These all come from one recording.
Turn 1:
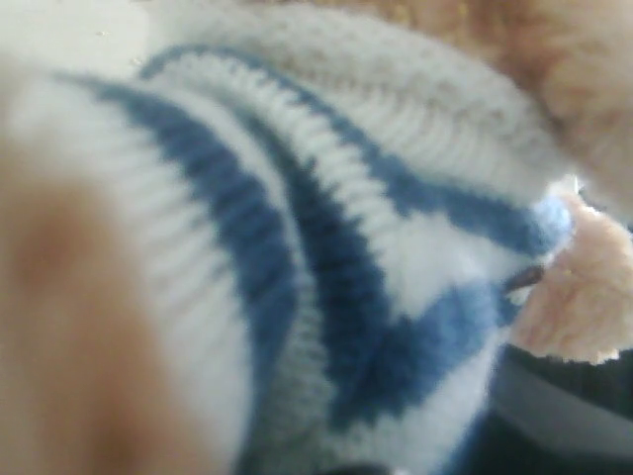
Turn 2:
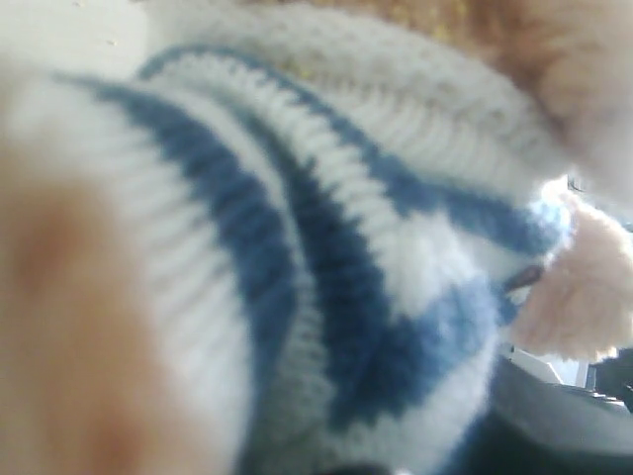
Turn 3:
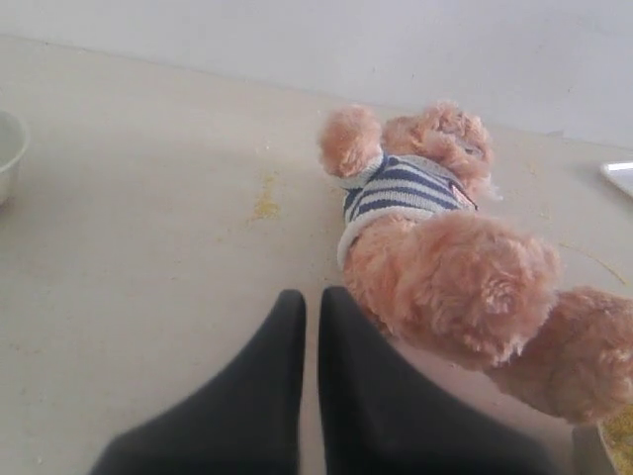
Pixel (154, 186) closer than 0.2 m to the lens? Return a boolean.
false

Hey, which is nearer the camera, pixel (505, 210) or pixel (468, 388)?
pixel (468, 388)

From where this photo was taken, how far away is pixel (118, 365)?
0.290 m

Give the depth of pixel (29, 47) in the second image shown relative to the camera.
0.197 m

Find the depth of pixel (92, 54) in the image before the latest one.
0.220 m

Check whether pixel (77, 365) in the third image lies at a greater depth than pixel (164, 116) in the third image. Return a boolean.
false

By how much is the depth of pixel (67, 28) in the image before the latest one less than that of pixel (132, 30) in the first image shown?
0.032 m

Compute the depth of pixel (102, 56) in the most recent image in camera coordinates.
0.664 m

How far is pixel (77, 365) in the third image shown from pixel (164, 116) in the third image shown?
0.336 m

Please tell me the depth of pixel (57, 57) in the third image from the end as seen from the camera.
0.215 m

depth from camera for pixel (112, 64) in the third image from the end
0.235 m

